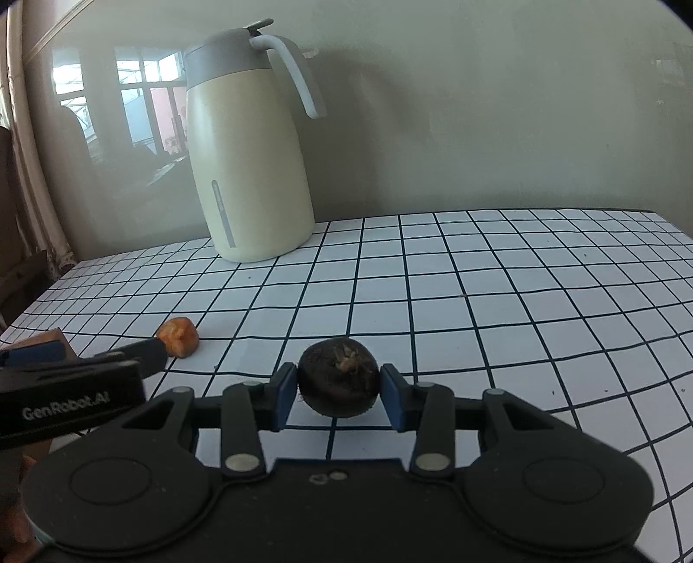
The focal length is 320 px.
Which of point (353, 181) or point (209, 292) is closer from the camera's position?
point (209, 292)

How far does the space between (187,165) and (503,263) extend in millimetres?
466

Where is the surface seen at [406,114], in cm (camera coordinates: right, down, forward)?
(8.8, -23.6, 37.3)

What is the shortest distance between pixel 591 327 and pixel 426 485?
223 millimetres

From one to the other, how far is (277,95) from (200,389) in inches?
11.58

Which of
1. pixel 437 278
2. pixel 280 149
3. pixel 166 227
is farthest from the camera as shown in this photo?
pixel 166 227

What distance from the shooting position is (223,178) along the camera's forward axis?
1.008 ft

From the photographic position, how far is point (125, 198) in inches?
19.12

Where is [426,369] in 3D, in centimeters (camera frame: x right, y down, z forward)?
(5.5, 4.7, 19.5)

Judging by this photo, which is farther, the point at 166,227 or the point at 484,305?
the point at 166,227

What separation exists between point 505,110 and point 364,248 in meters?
0.281

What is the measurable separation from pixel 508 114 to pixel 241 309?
1.360 feet

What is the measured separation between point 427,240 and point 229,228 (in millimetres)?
217

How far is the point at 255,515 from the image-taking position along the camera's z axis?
4.3 cm

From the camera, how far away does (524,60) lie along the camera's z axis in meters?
0.298

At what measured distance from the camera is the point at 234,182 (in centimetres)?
30.9

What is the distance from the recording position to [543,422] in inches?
2.62

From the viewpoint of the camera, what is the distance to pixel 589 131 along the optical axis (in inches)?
12.81

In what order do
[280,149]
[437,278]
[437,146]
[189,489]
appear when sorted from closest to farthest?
1. [189,489]
2. [437,278]
3. [280,149]
4. [437,146]

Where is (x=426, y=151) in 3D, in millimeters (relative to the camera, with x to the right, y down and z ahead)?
(118, -193, 395)

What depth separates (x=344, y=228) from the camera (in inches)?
16.04

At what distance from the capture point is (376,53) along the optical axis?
333 mm

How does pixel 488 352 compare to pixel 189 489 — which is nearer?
pixel 189 489
